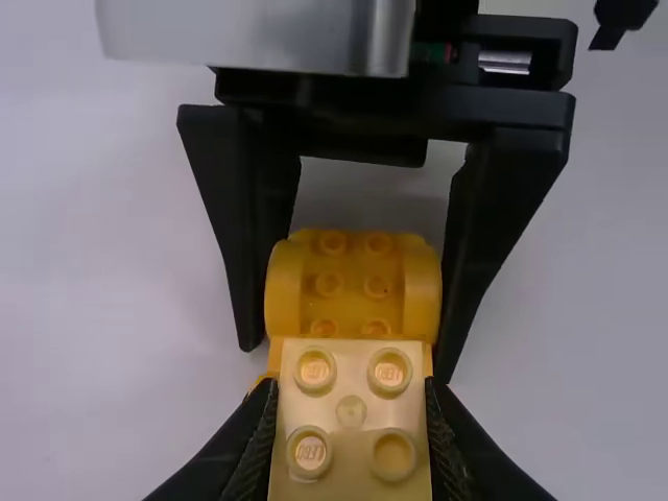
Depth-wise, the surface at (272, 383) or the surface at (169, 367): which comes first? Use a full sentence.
Of the surface at (169, 367) and the surface at (272, 383), the one nearer the lens is the surface at (272, 383).
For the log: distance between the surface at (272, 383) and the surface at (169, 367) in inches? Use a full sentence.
A string stretched from the surface at (272, 383) to the surface at (169, 367) would measure 3.1 inches.
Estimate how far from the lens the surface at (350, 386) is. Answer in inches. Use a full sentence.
The surface at (350, 386) appears at a camera distance of 3.5 inches.
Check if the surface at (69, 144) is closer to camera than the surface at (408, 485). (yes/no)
No.
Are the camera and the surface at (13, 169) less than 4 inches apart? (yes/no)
No.
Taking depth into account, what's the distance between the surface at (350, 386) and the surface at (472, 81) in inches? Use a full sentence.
The distance separating the surface at (350, 386) and the surface at (472, 81) is roughly 3.1 inches.
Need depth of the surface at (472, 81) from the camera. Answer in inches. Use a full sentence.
The camera's distance to the surface at (472, 81) comes out to 4.0 inches.
